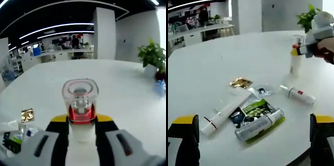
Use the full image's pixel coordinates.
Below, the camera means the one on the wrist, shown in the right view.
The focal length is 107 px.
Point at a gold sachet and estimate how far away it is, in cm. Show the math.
Pixel: (240, 82)
Edges: (231, 81), (251, 84)
Size in the image = sqrt((251 - 231)^2 + (84 - 81)^2) = 20 px
True size ≈ 7.9 cm
Depth = focal length * true size / size in the image = 107 * 7.9 / 20 = 42.3 cm
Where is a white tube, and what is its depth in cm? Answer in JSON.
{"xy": [226, 112], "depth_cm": 25.3}
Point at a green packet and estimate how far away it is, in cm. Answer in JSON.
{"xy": [253, 111], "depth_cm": 27.4}
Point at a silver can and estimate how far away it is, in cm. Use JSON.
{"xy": [258, 125], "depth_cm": 20.9}
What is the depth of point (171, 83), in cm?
39.7
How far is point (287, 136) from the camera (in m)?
0.205
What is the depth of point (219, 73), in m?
0.466
